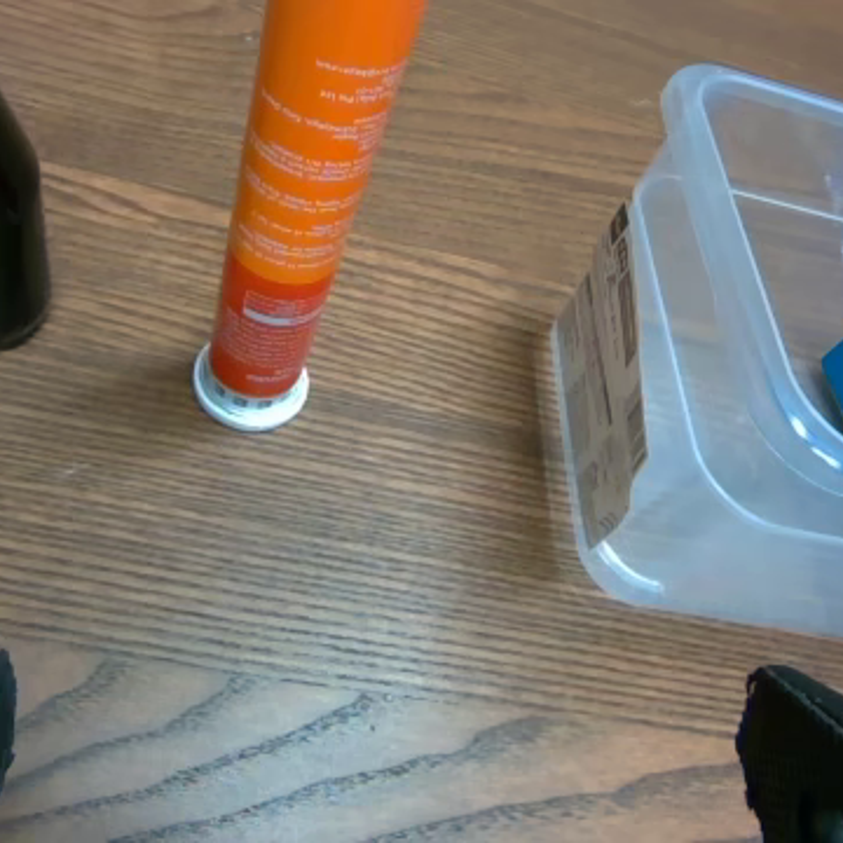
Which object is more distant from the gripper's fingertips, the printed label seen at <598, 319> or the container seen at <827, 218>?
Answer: the container
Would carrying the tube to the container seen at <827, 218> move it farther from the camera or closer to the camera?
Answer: farther
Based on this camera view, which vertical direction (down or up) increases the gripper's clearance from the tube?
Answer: down
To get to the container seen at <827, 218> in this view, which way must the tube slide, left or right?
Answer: right
